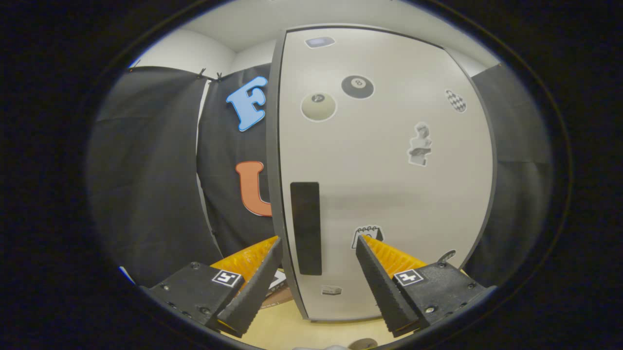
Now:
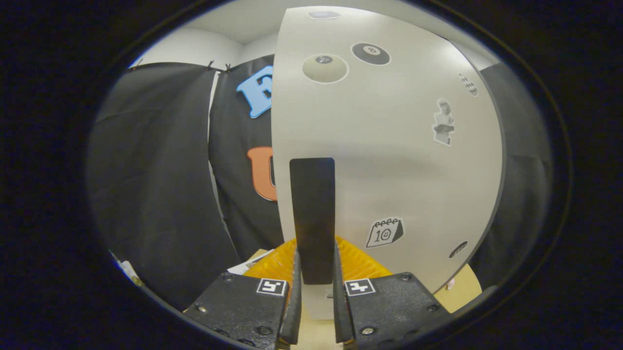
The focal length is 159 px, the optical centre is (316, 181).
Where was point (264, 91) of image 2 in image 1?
[253, 103]
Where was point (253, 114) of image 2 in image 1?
[242, 128]
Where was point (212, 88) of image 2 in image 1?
[203, 97]
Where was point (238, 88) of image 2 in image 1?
[228, 99]
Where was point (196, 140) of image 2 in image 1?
[185, 152]
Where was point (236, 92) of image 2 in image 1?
[226, 103]
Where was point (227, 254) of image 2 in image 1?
hidden
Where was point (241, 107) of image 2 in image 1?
[230, 119]
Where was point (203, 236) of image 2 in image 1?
[192, 248]
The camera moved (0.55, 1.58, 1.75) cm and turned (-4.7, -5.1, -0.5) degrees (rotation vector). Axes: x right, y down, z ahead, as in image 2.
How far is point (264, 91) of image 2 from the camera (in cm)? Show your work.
Same point in image 1: (253, 103)
Lens distortion: too large to triangulate
Depth ≈ 69.4 cm
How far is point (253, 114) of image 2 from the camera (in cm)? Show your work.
Same point in image 1: (242, 128)
Lens distortion: too large to triangulate
Depth ≈ 72.5 cm
